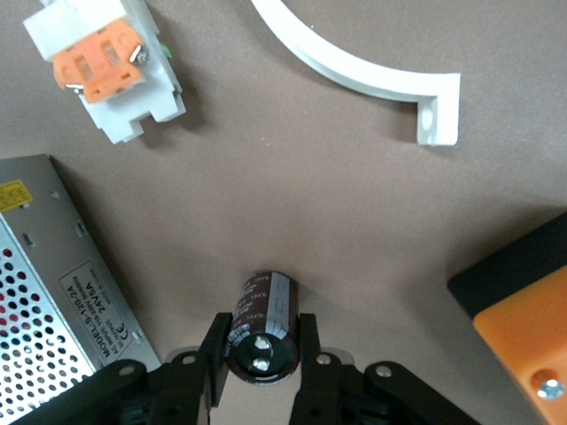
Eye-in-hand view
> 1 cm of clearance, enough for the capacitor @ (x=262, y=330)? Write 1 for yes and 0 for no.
0
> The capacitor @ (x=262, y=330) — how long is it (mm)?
I make the capacitor @ (x=262, y=330) about 49 mm.
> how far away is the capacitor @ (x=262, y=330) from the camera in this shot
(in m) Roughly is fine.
About 0.13 m from the camera.
